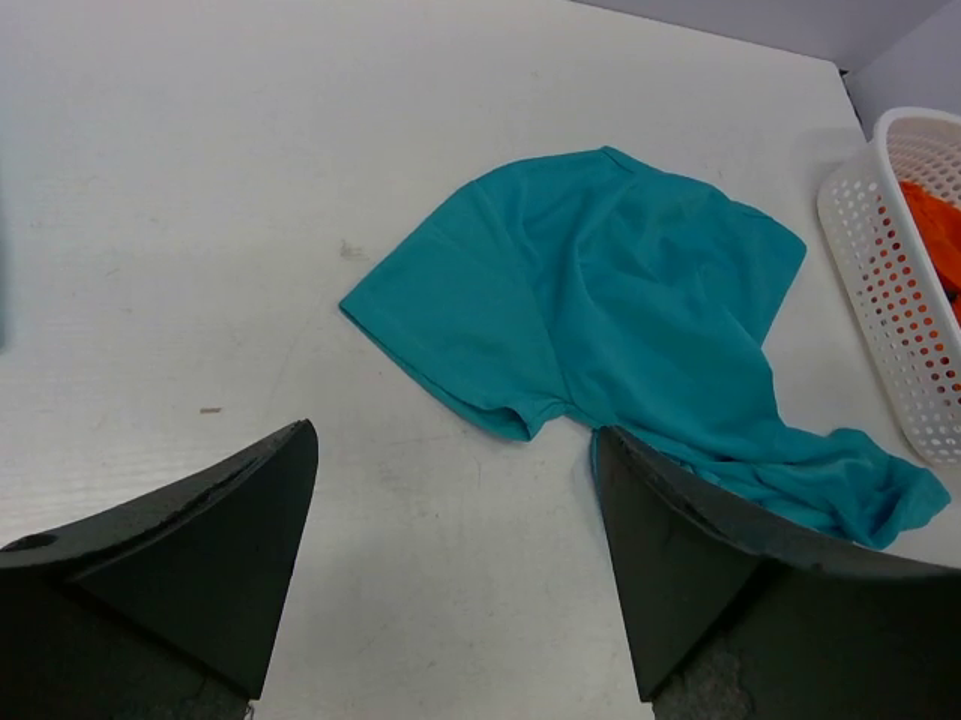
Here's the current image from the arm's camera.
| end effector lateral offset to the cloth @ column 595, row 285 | right 8.4 cm |
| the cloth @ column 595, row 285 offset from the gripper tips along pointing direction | 22.6 cm |
